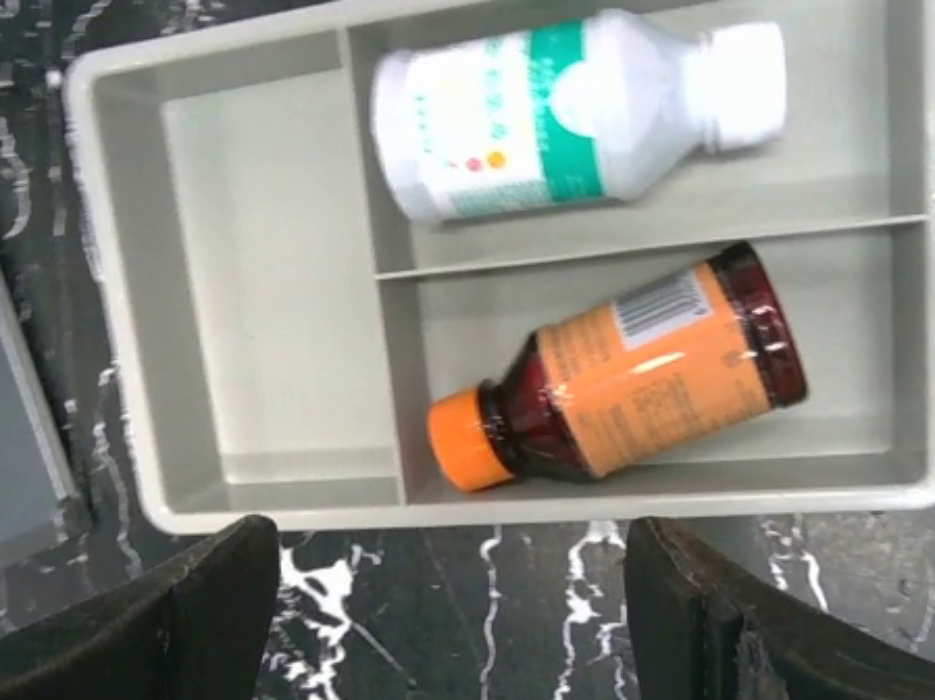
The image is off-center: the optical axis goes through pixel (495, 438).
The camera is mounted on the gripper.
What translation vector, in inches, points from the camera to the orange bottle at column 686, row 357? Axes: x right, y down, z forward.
(1.8, -0.8, 7.9)
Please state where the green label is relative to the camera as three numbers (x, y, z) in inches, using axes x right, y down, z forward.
(0.7, -2.7, 7.9)
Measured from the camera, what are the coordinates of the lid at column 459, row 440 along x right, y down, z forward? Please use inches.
(-0.4, 0.0, 8.9)
